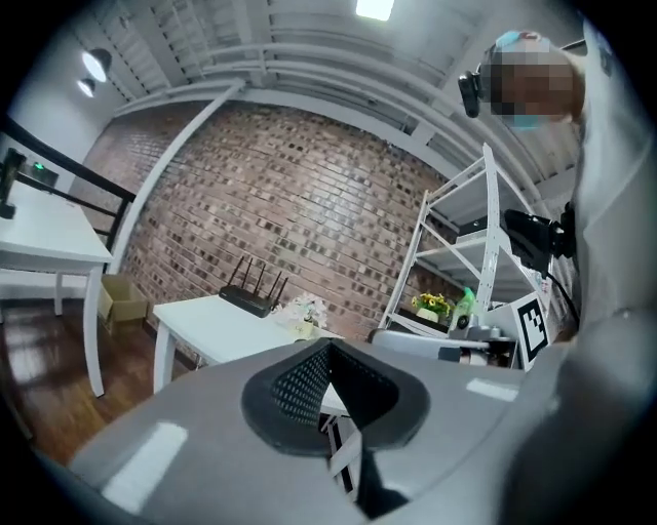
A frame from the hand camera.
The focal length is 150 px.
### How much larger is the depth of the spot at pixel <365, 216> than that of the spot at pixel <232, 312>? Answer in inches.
Roughly 17.7 in

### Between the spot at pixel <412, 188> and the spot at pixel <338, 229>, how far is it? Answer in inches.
Roughly 31.2 in

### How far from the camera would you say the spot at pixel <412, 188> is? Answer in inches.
Roughly 44.7 in

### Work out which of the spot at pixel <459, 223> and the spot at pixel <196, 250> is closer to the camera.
The spot at pixel <196, 250>

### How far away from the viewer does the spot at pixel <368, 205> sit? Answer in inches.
Roughly 40.3 in

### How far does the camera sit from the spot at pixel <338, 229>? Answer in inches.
Roughly 37.3 in

